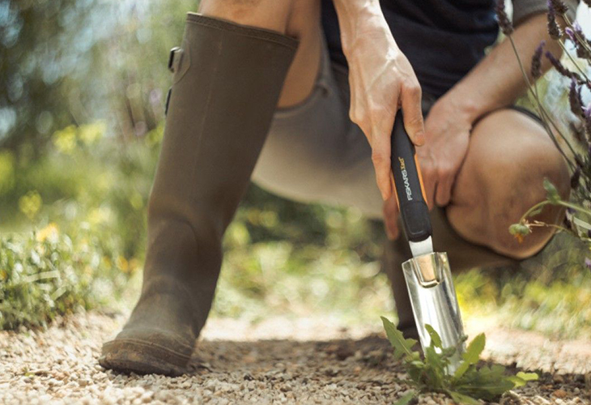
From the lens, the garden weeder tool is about one hundred centimetres away.
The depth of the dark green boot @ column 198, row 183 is one hundred fifteen centimetres.
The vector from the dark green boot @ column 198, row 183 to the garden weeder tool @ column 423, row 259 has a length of twenty-eight centimetres.
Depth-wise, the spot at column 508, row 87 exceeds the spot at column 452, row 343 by twenty-two centimetres.
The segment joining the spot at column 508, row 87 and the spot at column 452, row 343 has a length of thirty-six centimetres.
